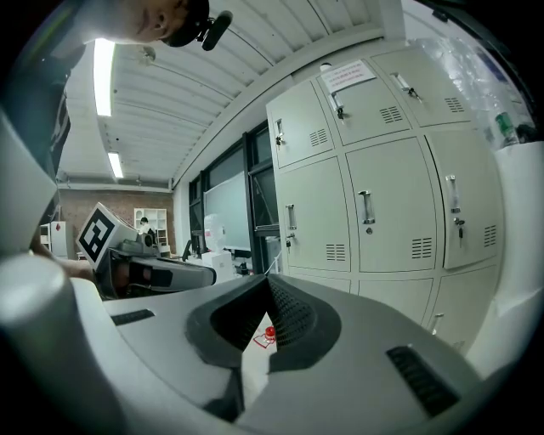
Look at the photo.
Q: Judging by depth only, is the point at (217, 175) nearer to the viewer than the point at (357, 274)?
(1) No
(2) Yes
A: (1)
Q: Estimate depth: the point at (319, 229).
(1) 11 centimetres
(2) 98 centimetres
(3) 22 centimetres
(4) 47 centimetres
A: (4)
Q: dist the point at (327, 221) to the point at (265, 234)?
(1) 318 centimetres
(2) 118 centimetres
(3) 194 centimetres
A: (2)
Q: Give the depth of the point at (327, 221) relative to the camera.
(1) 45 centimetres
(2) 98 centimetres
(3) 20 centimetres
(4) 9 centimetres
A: (1)
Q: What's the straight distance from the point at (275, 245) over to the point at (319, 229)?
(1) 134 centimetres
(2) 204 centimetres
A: (1)
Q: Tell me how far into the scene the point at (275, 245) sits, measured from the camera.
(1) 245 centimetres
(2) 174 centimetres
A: (2)
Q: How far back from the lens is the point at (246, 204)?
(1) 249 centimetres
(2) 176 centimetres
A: (2)
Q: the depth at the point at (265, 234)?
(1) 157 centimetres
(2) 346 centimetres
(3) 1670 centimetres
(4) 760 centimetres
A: (1)
